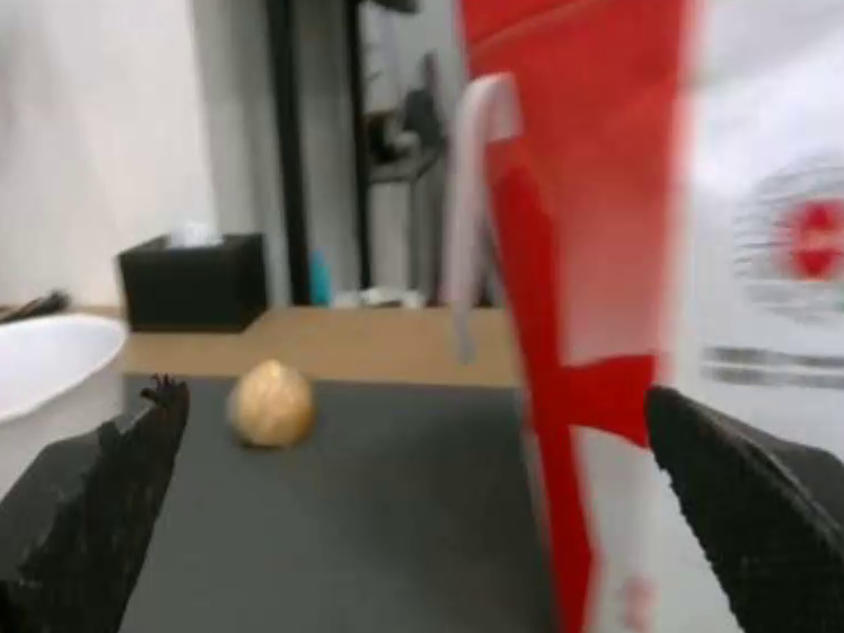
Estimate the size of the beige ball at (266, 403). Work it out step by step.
Real span ≈ 8.3 cm
Edges: (229, 403), (313, 403)
Span in pixels = 313 - 229 = 84 px
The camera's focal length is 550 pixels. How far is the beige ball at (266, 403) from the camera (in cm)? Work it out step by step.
Distance from the camera = focal length * real span / span in pixels = 550 * 8.3 / 84 = 54.3 cm
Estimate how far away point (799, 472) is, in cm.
8.9
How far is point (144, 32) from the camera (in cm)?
84.1
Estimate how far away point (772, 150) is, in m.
0.182
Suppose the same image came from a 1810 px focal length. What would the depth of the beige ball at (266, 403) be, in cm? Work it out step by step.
Distance from the camera = focal length * real span / span in pixels = 1810 * 8.3 / 84 = 178.8 cm
